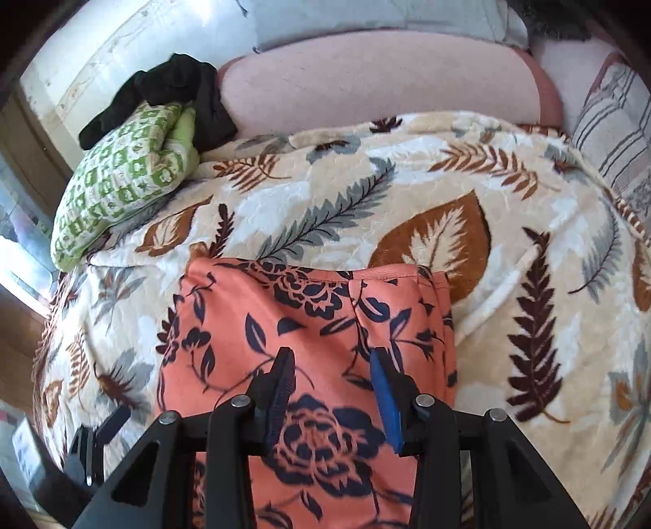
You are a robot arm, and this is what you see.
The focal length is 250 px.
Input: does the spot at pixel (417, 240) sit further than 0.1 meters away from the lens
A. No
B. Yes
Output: B. Yes
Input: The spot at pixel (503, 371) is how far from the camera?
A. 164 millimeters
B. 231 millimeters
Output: A. 164 millimeters
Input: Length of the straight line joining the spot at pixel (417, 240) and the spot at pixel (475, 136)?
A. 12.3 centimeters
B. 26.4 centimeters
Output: B. 26.4 centimeters
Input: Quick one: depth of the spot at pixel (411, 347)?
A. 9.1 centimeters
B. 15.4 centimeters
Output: B. 15.4 centimeters
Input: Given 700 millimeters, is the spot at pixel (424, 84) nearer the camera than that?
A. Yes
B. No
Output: A. Yes
